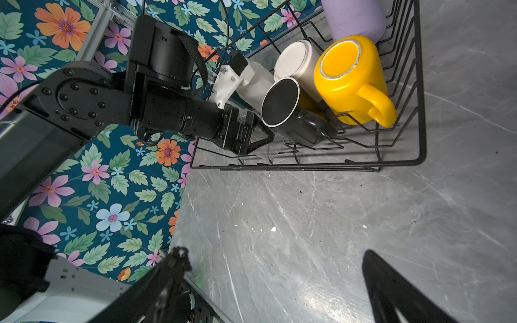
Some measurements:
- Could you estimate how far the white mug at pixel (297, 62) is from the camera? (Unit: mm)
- Looks like 301 mm.
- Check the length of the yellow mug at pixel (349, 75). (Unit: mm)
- I'd put the yellow mug at pixel (349, 75) at 115 mm.
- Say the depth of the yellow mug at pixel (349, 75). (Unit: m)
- Estimated at 0.212 m.
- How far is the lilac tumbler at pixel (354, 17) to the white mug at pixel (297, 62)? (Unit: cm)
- Just about 10.0 cm.
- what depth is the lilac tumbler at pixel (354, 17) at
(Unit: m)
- 0.273 m or so.
